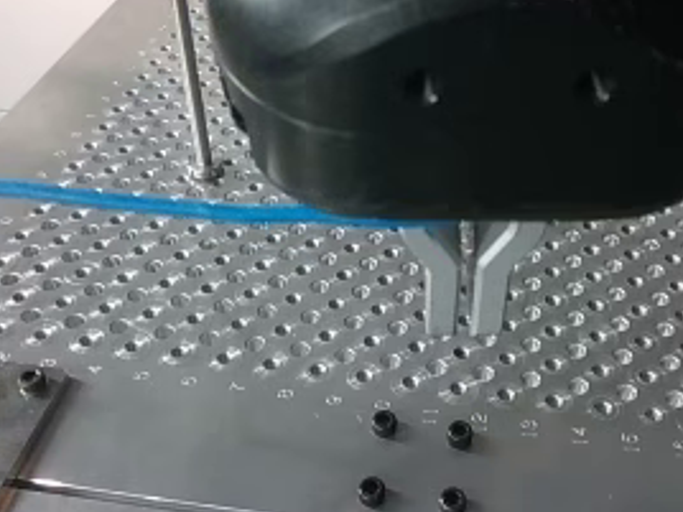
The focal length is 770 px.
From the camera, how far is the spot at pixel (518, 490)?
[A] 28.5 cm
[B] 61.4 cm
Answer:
[A] 28.5 cm
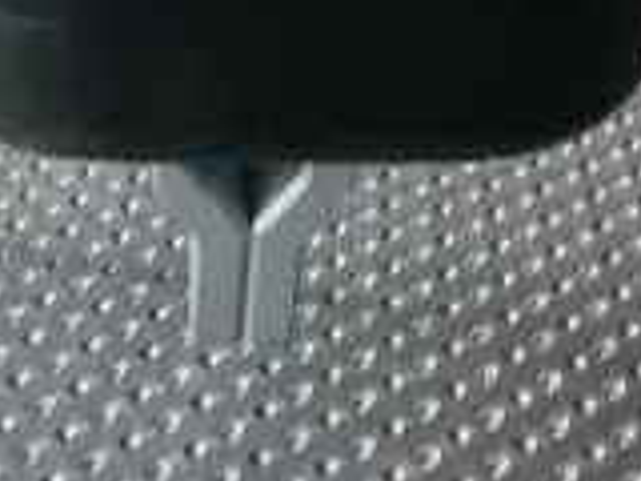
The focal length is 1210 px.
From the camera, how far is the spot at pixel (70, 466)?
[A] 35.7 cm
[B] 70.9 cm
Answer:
[A] 35.7 cm
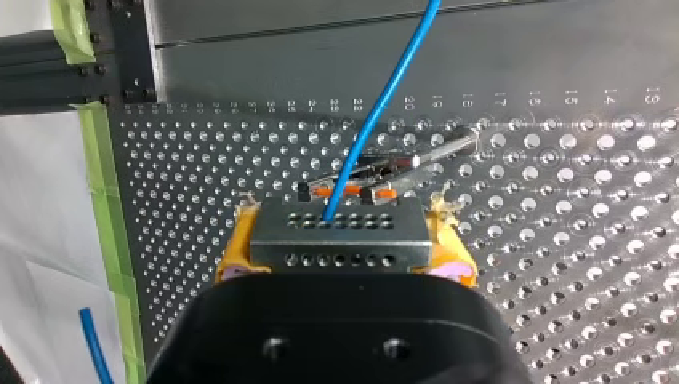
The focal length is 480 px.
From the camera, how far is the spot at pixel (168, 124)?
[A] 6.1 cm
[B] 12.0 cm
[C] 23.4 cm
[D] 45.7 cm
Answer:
[D] 45.7 cm
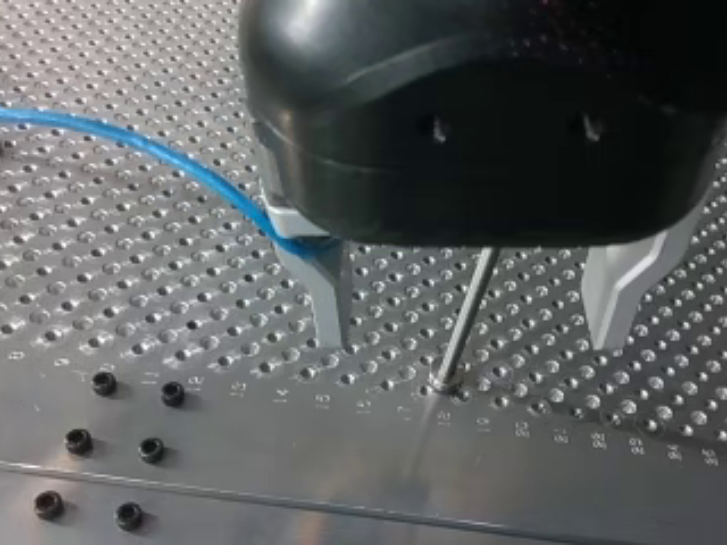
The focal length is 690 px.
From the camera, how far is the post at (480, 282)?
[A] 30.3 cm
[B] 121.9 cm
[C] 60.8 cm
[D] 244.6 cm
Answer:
[A] 30.3 cm
